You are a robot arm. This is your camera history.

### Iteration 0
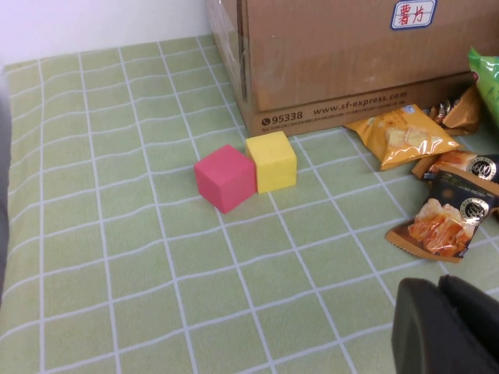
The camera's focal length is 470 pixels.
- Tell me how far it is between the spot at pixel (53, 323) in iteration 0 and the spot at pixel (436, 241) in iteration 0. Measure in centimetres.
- That's roughly 29.4 cm.

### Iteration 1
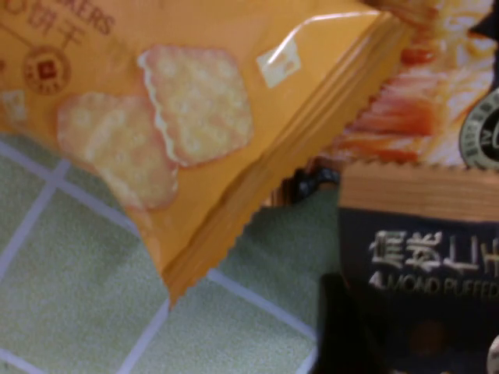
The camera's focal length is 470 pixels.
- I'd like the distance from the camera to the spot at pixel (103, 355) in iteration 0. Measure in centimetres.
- Maybe 32.7 cm.

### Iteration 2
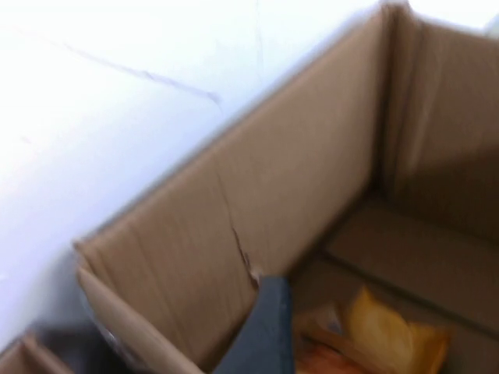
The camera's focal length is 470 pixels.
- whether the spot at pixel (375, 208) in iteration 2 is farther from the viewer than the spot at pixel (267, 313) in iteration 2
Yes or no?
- Yes
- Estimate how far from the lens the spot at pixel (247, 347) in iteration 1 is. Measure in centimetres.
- About 13.7 cm from the camera.
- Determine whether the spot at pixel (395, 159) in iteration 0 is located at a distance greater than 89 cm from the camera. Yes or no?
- No
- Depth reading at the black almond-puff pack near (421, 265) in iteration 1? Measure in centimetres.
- 10.0 cm or so.
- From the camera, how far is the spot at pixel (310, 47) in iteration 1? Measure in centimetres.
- I'd estimate 9.4 cm.
